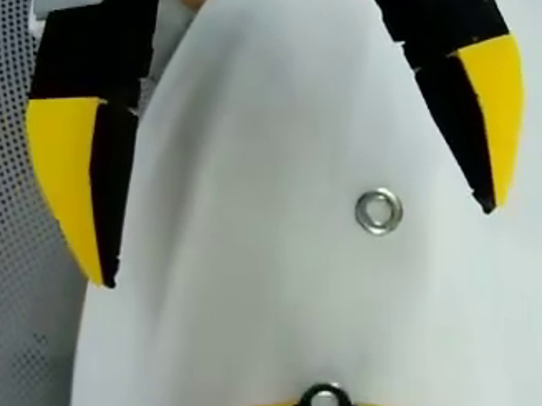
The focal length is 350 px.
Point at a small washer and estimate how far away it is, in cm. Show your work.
Location: (377, 211)
Edges: (369, 191), (389, 231)
Apparent span = sqrt((389 - 369)**2 + (231 - 191)**2) = 45 px
Actual span ~ 1.9 cm
Depth = focal length * actual span / apparent span = 350 * 1.9 / 45 = 14.8 cm
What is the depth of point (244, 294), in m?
0.14
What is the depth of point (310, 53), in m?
0.17
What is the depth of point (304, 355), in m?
0.13
